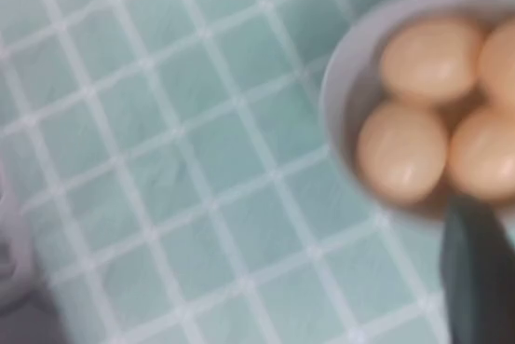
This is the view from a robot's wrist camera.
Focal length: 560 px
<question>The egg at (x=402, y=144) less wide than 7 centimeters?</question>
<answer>yes</answer>
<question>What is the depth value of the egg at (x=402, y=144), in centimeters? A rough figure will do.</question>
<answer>26</answer>
